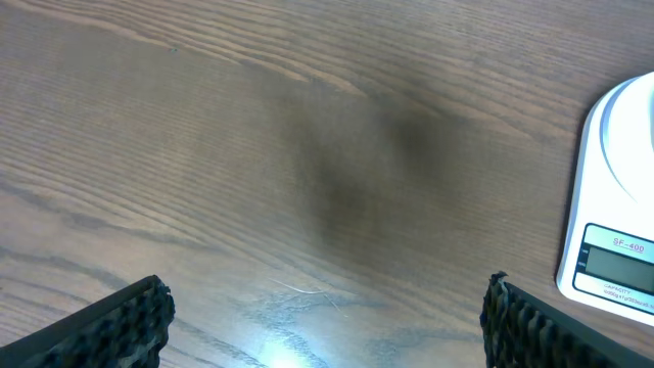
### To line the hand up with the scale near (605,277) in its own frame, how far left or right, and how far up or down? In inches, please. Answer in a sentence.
Move the gripper 8.5 inches to the right and 4.2 inches down.

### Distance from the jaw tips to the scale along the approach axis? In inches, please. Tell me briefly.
Approximately 5.1 inches.

